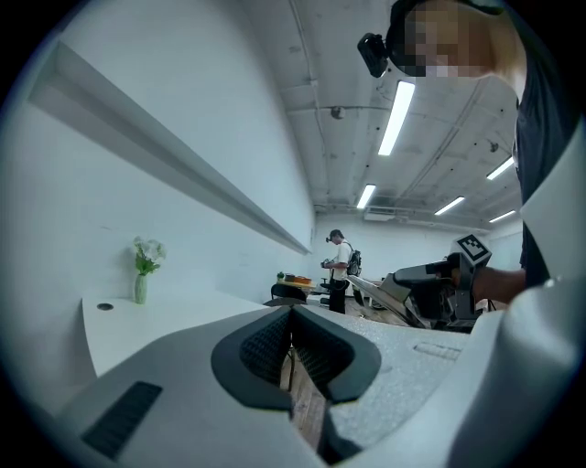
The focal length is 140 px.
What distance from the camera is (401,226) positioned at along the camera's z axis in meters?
4.59

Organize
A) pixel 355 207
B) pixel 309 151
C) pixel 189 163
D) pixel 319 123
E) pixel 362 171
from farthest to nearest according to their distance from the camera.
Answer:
pixel 355 207 > pixel 362 171 > pixel 309 151 > pixel 319 123 > pixel 189 163

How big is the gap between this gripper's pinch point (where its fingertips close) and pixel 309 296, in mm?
3716

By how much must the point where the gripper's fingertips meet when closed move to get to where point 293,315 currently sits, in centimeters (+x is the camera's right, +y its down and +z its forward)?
(-0.7, 1.0, -1.1)

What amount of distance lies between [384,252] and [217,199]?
5.37m

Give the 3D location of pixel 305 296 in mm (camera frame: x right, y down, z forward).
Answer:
(147, 732, 1528)

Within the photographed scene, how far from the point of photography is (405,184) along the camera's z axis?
10.795 ft

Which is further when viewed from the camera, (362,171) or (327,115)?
(362,171)

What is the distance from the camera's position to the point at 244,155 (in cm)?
92.9

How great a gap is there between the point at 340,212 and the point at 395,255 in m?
2.64

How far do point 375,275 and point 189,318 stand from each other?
5.28 meters

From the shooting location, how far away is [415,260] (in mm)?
4129

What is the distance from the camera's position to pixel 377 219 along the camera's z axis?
15.098 ft

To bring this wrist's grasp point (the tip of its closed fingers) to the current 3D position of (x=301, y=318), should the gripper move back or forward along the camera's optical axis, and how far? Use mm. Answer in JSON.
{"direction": "back", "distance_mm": 19}

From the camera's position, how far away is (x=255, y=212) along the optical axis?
138.0 cm

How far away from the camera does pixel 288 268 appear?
273.5 cm

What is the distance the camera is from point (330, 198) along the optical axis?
15.010ft

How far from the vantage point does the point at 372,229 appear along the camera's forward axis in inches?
189.86

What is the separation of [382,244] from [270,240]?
454.2cm

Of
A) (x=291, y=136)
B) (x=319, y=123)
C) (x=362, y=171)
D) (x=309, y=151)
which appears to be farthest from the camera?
(x=362, y=171)

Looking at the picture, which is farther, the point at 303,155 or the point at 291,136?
the point at 303,155

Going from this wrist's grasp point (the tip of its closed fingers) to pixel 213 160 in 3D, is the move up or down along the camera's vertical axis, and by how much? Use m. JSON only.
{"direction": "up", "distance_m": 0.475}

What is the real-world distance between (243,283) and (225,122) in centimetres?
133.3

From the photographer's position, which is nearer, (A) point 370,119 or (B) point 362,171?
(A) point 370,119

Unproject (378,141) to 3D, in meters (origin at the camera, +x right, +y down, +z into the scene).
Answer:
(1.726, -1.880, 2.205)

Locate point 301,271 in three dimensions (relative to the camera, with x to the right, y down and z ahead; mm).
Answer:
(255, 1089, 3881)

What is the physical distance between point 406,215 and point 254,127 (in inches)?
221.40
